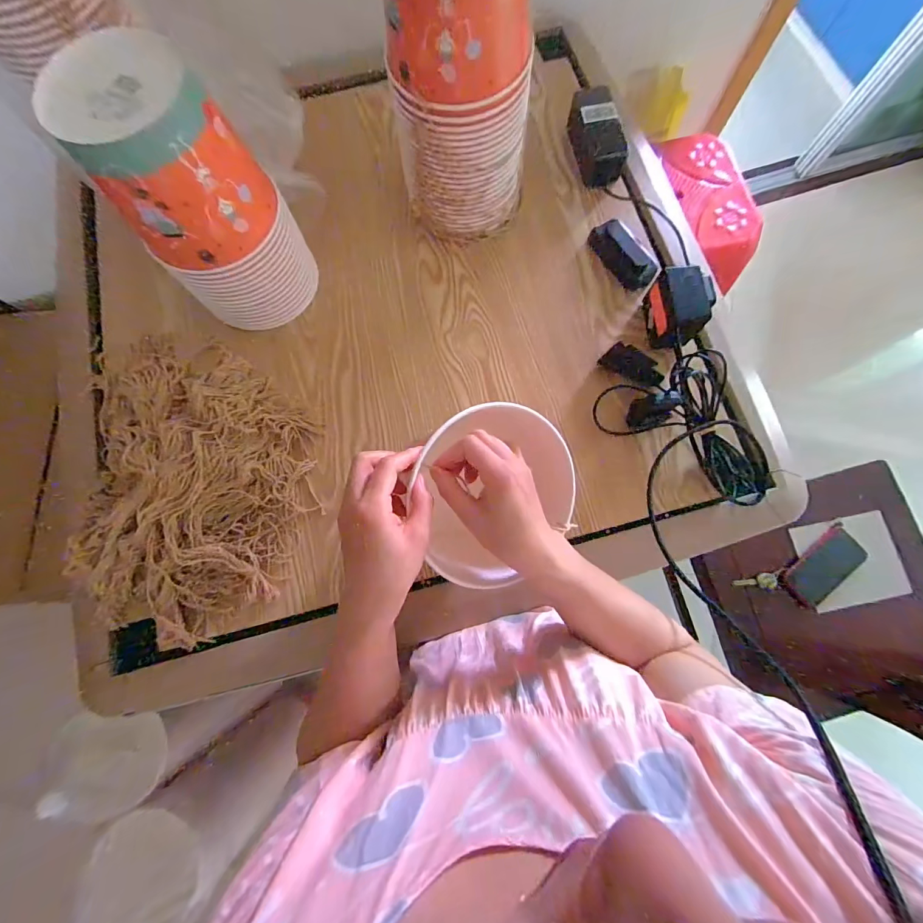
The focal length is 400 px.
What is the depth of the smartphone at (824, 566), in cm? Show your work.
Edges: (792, 597), (853, 537)
Real size across the view ≈ 16.7 cm
Size in the image = sqrt((853 - 792)^2 + (597 - 537)^2) = 86 px
Depth = focal length * real size / size in the image = 400 * 16.7 / 86 = 77.7 cm
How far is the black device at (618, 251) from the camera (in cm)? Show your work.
Edges: (596, 226), (649, 286)
Real size across the view ≈ 11.3 cm
Size in the image = sqrt((649 - 596)^2 + (286 - 226)^2) = 80 px
Depth = focal length * real size / size in the image = 400 * 11.3 / 80 = 56.5 cm
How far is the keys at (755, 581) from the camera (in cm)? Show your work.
Edges: (732, 582), (779, 582)
Real size across the view ≈ 9.3 cm
Size in the image = 779 - 732 = 47 px
Depth = focal length * real size / size in the image = 400 * 9.3 / 47 = 79.1 cm
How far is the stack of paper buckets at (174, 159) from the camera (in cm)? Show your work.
Edges: (71, 42), (299, 315)
Real size across the view ≈ 40.7 cm
Size in the image = sqrt((299 - 71)^2 + (315 - 42)^2) = 356 px
Depth = focal length * real size / size in the image = 400 * 40.7 / 356 = 45.7 cm
